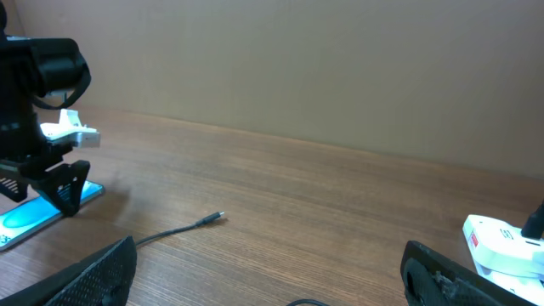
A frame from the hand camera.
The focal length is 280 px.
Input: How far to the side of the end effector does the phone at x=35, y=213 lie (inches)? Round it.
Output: Best guess: 13 inches to the left.
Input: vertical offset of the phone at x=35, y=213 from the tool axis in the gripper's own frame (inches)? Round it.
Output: You'd move 6 inches down.
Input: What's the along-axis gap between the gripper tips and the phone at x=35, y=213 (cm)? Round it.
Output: Still 23 centimetres.
